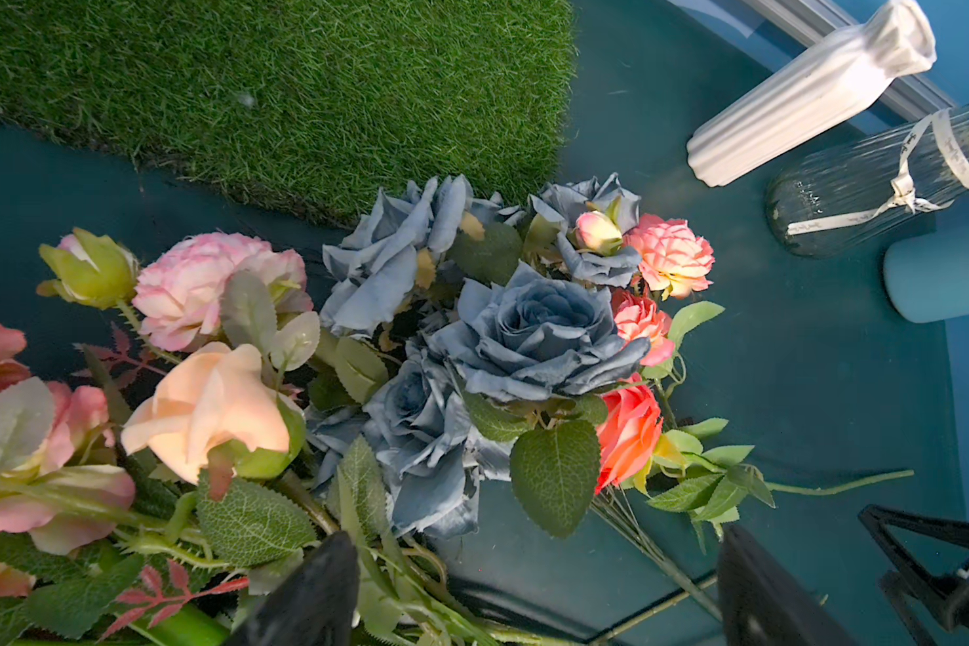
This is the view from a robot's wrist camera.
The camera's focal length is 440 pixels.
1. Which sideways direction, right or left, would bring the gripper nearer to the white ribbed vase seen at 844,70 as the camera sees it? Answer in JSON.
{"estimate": "right"}
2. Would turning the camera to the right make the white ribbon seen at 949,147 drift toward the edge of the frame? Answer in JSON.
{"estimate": "no"}
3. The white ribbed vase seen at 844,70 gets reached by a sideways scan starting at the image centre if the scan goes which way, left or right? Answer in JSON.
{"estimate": "right"}
